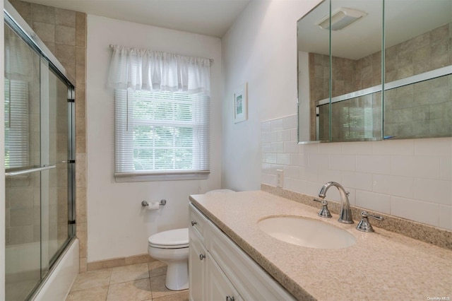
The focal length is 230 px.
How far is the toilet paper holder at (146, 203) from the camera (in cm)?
247.0
